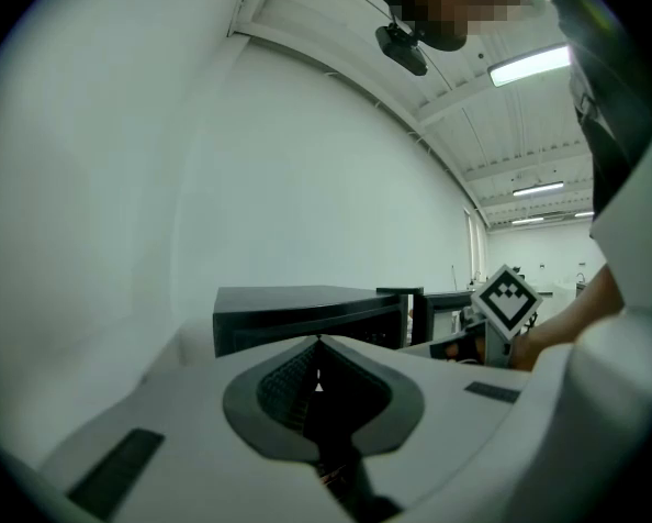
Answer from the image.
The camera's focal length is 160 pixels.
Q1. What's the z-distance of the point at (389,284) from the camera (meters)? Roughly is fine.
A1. I'd say 1.13 m.

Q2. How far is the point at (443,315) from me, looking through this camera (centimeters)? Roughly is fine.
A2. Roughly 32 cm.

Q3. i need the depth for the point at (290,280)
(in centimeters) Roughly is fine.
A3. About 73 cm from the camera.

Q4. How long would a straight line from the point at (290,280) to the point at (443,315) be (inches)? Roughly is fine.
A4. 23 in or so.

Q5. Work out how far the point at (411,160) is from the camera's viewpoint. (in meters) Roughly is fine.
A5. Close to 1.52 m.

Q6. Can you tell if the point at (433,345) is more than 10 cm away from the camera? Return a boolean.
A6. True

